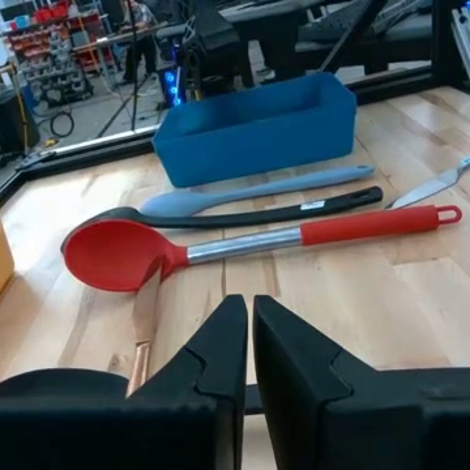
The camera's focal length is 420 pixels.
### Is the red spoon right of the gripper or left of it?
Left

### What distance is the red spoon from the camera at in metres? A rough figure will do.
0.38 m

